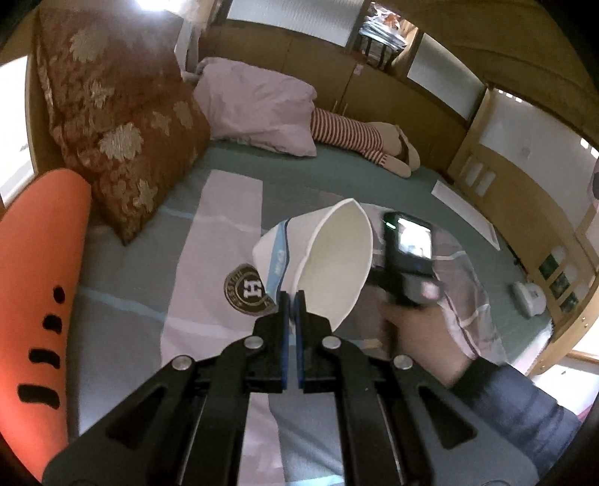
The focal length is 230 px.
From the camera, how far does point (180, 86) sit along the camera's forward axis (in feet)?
1.362

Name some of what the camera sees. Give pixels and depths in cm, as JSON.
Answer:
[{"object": "white paper cup", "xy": [329, 262], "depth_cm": 17.5}, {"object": "brown cushion", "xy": [119, 131], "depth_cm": 26.1}]

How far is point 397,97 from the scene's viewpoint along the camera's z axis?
1112mm

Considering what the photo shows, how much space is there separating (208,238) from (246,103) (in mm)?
551

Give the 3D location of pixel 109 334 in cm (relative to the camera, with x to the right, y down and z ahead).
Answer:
(-22.1, 11.5, 19.8)

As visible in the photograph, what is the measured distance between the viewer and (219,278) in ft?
1.047

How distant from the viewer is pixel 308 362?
0.227 feet

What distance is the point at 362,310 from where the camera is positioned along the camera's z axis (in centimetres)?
35.2

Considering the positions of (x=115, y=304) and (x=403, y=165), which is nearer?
(x=115, y=304)

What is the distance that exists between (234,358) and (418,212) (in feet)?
2.747

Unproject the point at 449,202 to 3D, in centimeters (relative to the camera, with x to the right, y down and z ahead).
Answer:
(83.8, -20.4, 99.3)

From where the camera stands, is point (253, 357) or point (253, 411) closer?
point (253, 357)

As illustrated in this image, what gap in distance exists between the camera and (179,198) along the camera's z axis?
1.363 ft

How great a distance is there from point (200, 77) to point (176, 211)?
1.825ft

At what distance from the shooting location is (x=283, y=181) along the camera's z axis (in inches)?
23.05

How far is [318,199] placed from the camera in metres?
0.566

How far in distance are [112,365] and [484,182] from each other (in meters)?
1.928

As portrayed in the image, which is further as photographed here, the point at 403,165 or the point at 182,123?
the point at 403,165
